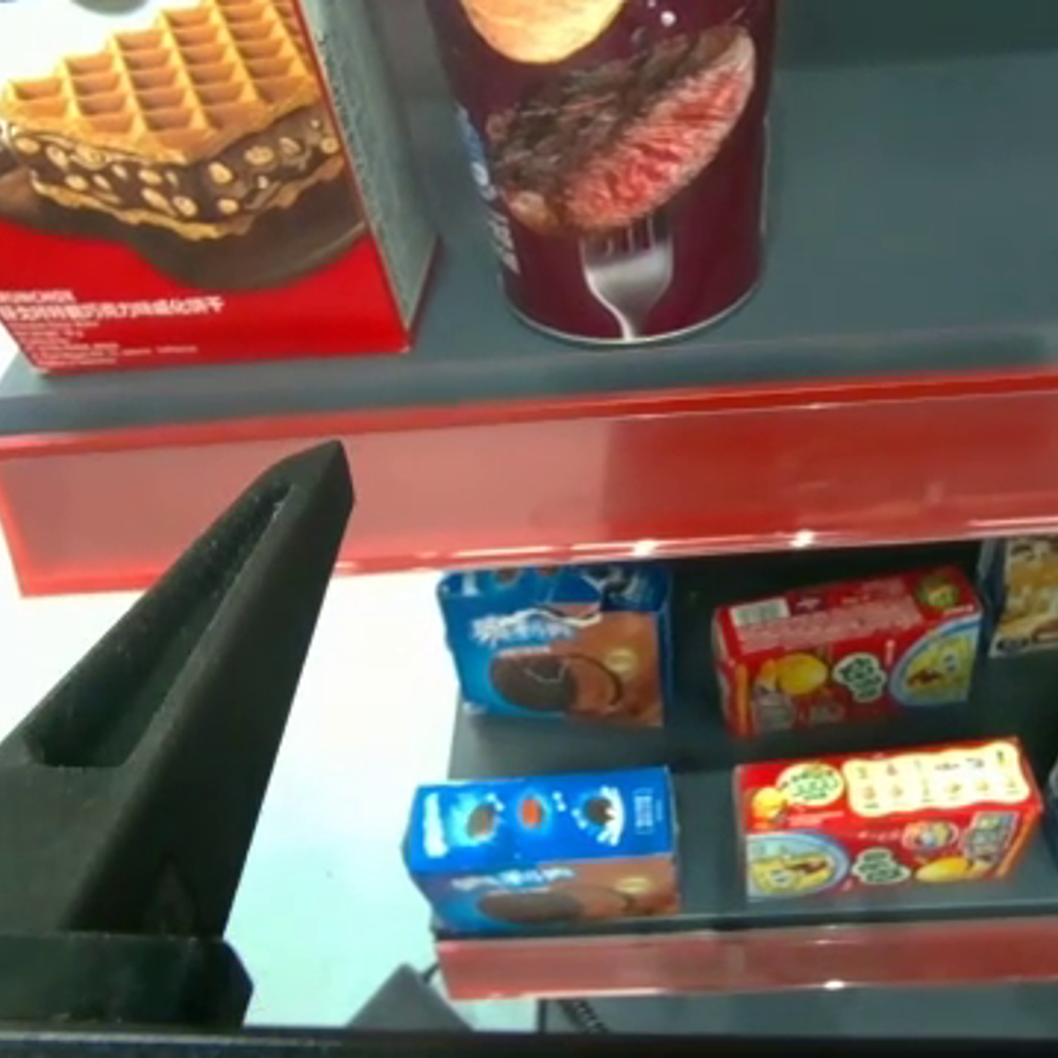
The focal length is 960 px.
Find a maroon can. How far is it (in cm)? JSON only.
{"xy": [609, 89], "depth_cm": 17.8}
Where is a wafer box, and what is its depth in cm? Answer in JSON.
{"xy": [139, 148], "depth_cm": 18.6}
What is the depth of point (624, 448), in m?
0.220
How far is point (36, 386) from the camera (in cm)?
22.4
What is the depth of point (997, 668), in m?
0.530
